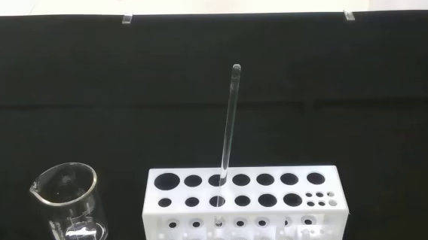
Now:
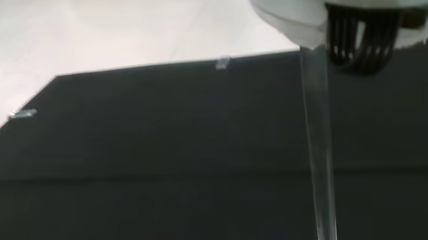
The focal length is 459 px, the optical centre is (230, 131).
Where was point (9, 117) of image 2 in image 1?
out of view
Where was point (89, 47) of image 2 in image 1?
out of view
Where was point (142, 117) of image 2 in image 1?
[67, 60]
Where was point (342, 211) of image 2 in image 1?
[218, 128]
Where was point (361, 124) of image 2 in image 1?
[231, 75]
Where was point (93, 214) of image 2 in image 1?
[48, 130]
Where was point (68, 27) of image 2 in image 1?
out of view
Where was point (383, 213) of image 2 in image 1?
[241, 129]
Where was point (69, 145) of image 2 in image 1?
[9, 79]
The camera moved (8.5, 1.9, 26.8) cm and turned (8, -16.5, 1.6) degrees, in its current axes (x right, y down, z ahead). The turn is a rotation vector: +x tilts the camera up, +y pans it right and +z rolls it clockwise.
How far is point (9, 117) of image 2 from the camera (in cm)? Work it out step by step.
In image 1: out of view, so can't triangulate
Depth ≈ 78.9 cm
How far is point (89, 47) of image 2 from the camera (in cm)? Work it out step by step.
In image 1: out of view, so can't triangulate
Depth ≈ 317.6 cm
